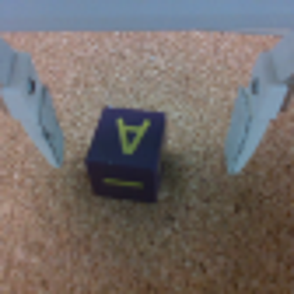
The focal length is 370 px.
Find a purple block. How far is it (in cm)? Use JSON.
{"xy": [124, 159], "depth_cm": 16.9}
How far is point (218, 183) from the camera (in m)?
0.198
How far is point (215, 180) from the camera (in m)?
0.199
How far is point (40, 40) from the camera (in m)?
0.274
